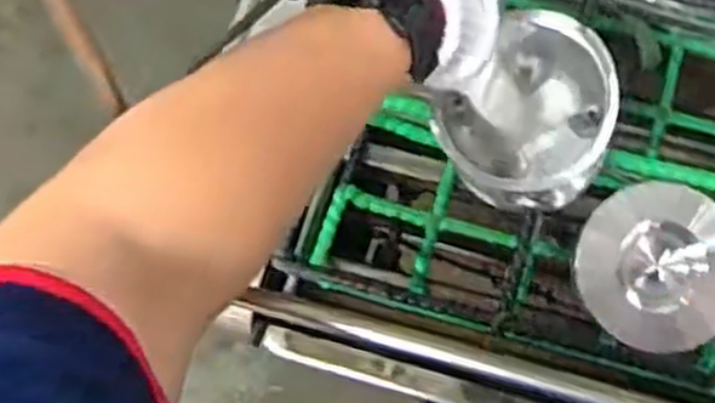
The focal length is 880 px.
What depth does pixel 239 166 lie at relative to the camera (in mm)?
369

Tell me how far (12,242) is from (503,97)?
28.5 centimetres

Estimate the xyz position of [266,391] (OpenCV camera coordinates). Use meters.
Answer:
(-0.125, 0.276, 1.377)

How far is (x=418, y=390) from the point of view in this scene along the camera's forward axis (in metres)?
0.693

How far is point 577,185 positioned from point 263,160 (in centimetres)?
23.1

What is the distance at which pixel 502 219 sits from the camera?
0.679 metres

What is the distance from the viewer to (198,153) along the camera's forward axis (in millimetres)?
357

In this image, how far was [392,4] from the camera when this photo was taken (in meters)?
0.411

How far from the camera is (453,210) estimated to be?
689 mm

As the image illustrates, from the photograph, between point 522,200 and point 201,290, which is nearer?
point 201,290

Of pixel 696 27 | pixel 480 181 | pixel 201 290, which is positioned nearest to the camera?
pixel 201 290

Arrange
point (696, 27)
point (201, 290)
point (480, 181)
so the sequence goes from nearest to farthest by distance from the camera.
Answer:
point (201, 290), point (480, 181), point (696, 27)

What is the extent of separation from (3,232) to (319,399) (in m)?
1.112

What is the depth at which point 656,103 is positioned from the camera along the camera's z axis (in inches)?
26.67

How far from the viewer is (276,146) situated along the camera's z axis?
0.383 meters

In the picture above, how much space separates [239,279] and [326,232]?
346mm

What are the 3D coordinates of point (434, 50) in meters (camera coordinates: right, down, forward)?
(0.039, -0.077, 0.444)

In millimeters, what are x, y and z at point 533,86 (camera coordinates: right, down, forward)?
(115, -74, 559)

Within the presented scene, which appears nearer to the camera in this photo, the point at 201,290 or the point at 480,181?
the point at 201,290

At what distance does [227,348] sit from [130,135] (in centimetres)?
104.7

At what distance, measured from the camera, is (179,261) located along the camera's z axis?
0.343 m

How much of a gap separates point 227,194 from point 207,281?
0.034m

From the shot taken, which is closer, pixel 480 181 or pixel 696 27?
pixel 480 181
